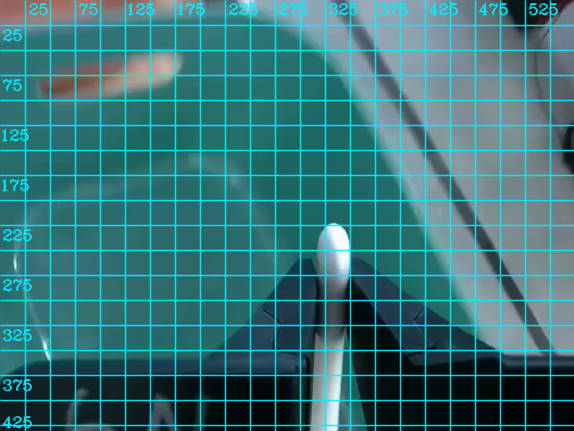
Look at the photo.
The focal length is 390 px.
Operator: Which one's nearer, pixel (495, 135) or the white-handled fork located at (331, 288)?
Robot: white-handled fork located at (331, 288)
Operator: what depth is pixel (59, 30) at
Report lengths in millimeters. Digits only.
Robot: 144
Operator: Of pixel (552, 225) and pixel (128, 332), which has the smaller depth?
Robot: pixel (128, 332)
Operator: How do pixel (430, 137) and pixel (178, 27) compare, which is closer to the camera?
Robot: pixel (178, 27)
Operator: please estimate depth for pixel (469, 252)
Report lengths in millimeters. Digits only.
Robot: 1497
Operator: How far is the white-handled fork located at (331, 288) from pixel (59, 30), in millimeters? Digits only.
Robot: 135
